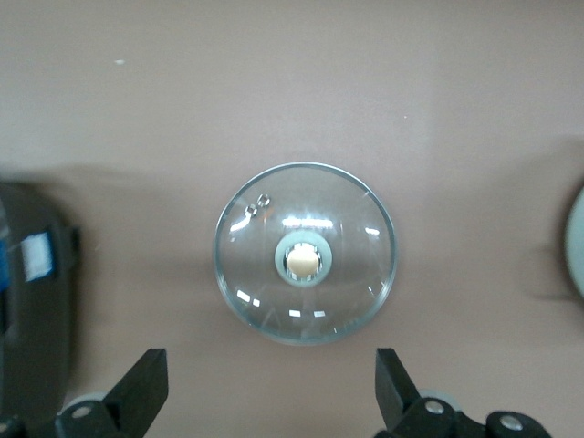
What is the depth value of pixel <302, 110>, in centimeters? I'd estimate 45.3cm.
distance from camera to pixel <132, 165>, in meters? That's 0.464m.
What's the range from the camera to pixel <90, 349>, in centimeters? I'd estimate 48.6cm.
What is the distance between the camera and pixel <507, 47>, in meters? Roughly 0.440m.
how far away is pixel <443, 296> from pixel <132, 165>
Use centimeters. They're about 44.5cm apart.
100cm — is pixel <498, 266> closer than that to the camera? Yes
